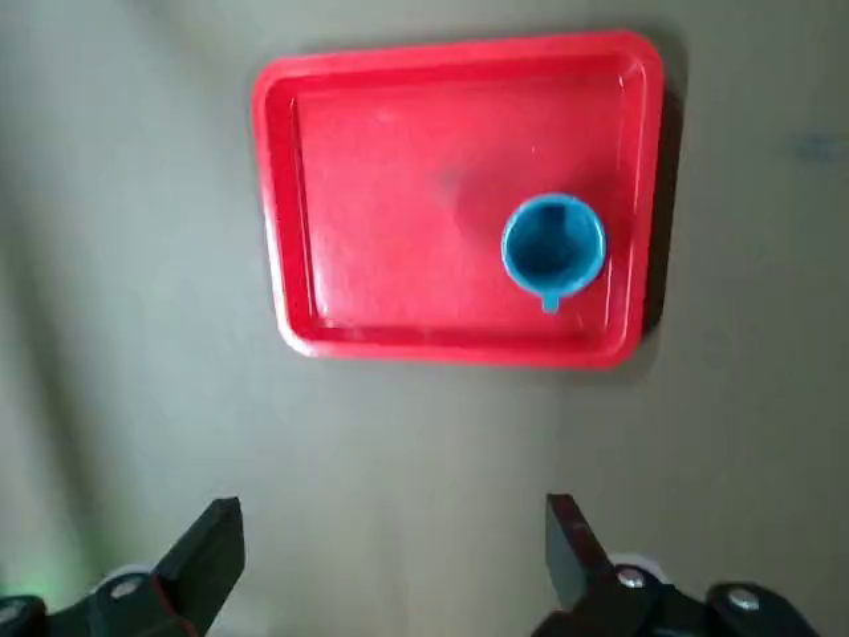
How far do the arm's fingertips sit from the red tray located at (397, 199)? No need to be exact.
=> about 14in
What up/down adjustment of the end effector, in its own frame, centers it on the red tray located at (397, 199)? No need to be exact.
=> 5in up
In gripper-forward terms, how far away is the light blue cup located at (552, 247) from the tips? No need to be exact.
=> about 12in
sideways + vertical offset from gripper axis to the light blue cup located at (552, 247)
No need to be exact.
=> 5in right, then 3in up
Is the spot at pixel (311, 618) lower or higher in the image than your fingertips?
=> lower
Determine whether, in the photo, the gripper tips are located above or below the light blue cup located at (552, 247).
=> below
